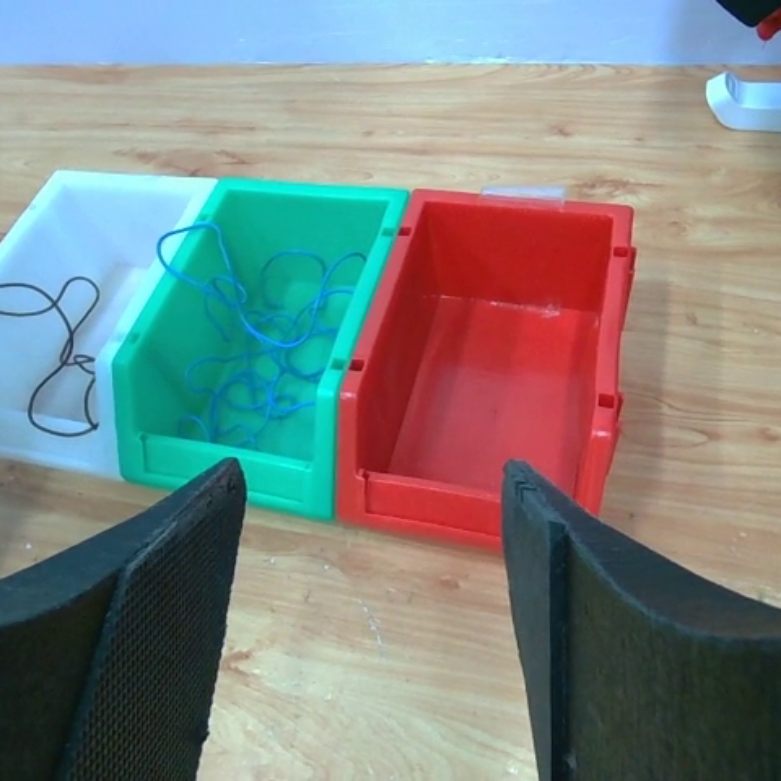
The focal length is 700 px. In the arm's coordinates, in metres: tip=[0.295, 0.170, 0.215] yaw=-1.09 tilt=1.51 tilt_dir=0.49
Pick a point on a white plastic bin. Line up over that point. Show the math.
White plastic bin: at (95, 220)
Where the gripper would land: (456, 701)
Gap right in the picture: about -0.226 m
Gap up in the picture: about 0.296 m
Picture right, in the arm's axes = (cos(yaw), sin(yaw)) = (cos(-1.09), sin(-1.09)) = (0.462, -0.887)
Picture up, in the arm's axes = (-sin(yaw), cos(yaw)) = (0.887, 0.462)
Move = gap right * picture right + gap up * picture up = -0.226 * (0.462, -0.887) + 0.296 * (0.887, 0.462) = (0.158, 0.337) m
Target = tip + move = (0.295, 0.170) + (0.158, 0.337) = (0.453, 0.507) m
Distance to move = sqrt(0.158^2 + 0.337^2) = 0.372 m
Lined up to begin with (within 0.02 m)? 0.372 >= 0.02, so no
